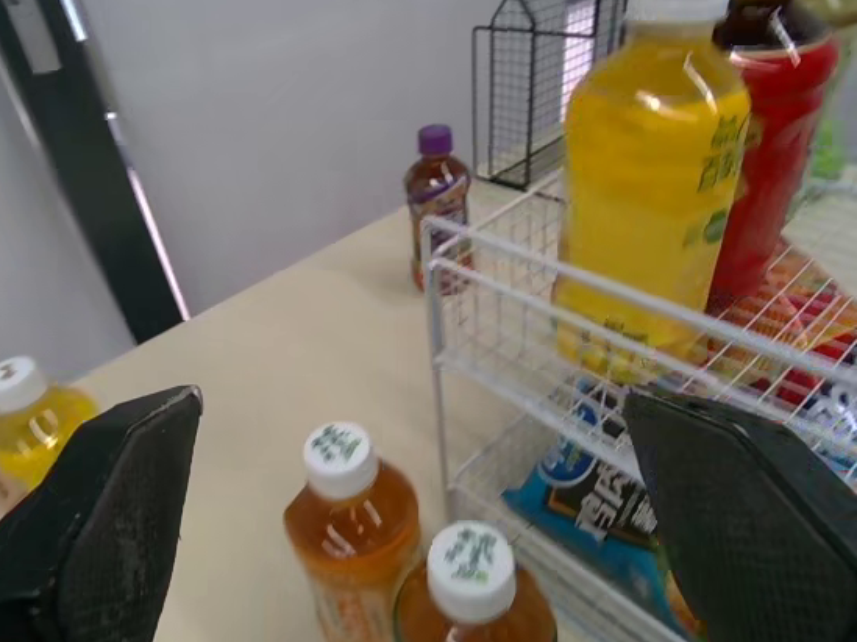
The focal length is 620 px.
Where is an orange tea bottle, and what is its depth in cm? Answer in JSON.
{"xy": [352, 524], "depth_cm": 26.7}
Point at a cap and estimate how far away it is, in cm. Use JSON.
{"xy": [470, 559], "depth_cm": 21.1}
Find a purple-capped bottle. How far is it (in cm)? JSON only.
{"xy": [439, 180], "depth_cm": 53.5}
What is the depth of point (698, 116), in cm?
19.1
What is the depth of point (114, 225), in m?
0.706
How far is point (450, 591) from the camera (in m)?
0.206
